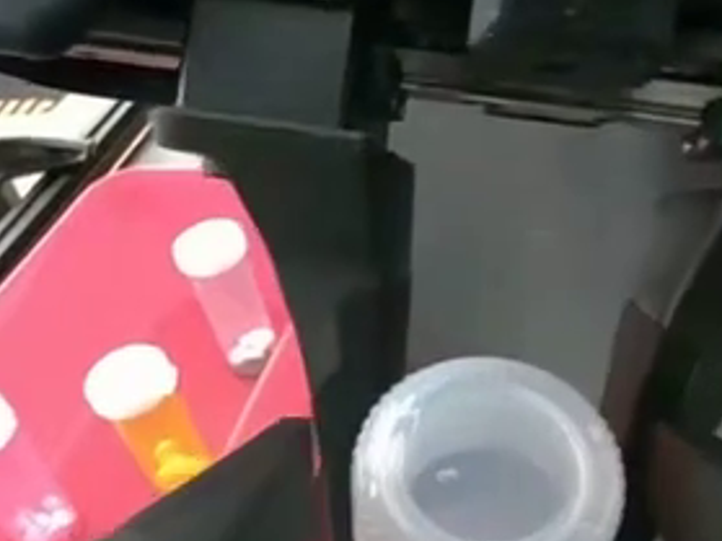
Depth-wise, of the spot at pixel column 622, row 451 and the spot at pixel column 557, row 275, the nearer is the spot at pixel column 622, row 451.
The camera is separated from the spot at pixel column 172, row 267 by 384 mm.
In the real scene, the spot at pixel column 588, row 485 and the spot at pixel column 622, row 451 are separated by 28 mm, point to point.
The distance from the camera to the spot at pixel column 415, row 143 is 466 mm.
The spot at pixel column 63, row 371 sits 348 mm from the camera.
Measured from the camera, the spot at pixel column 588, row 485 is 94 mm away.
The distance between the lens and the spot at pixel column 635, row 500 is 119 mm.
